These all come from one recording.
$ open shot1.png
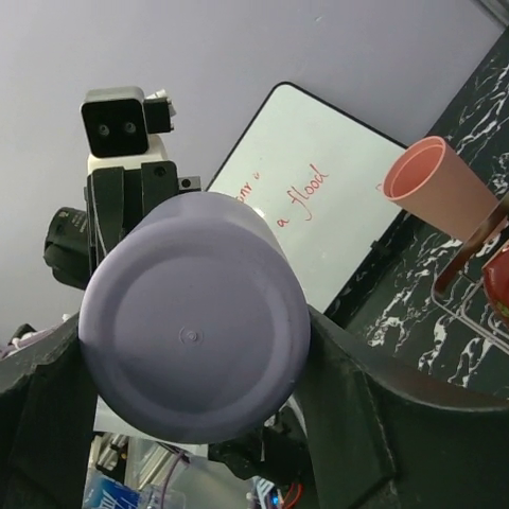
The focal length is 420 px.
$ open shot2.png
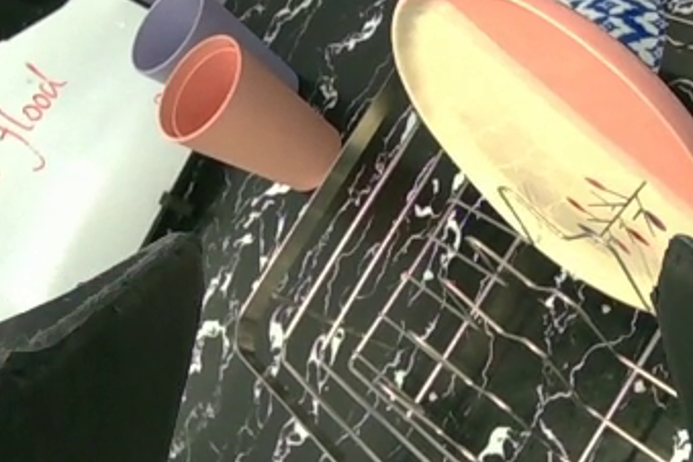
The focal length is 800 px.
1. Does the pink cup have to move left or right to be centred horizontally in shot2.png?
right
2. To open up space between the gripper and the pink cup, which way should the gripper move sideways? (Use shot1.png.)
left
